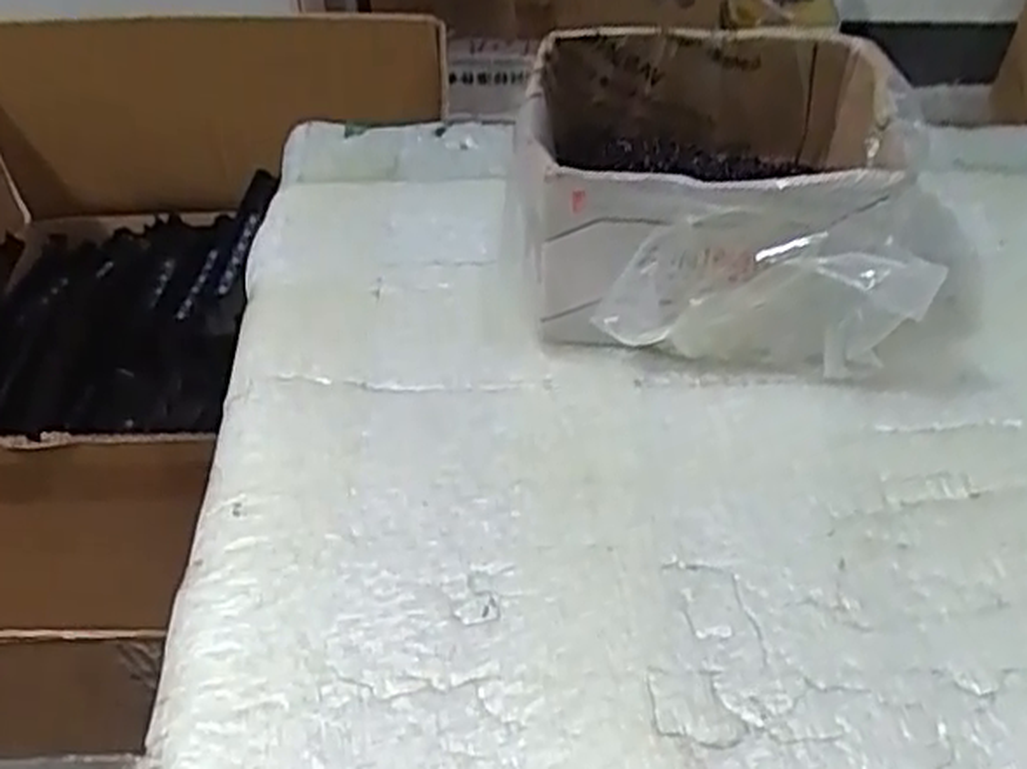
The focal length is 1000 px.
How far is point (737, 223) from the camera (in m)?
0.324
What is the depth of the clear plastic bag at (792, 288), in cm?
33.6
